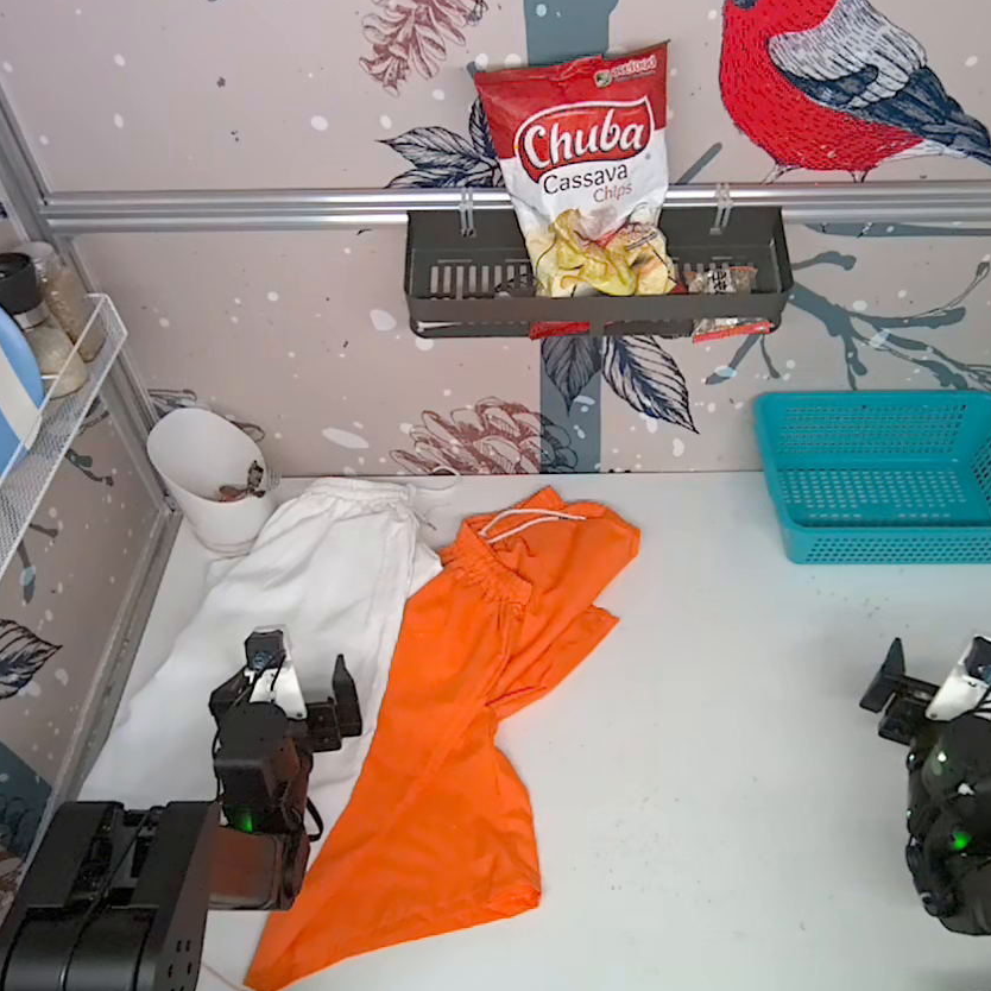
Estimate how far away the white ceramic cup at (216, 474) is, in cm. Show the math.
Edge pixels: (178, 405), (255, 542)
True span ≈ 19.7 cm
Span in pixels = √((255 - 178)² + (542 - 405)²) = 157 px
Focal length ≈ 860 px
Depth = focal length · true span / span in pixels = 860 · 19.7 / 157 = 107.9 cm
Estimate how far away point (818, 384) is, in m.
1.200
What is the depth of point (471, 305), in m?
0.938
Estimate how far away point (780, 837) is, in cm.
91.0
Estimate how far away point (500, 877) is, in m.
0.853
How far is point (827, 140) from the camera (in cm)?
93.7
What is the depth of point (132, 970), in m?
0.446
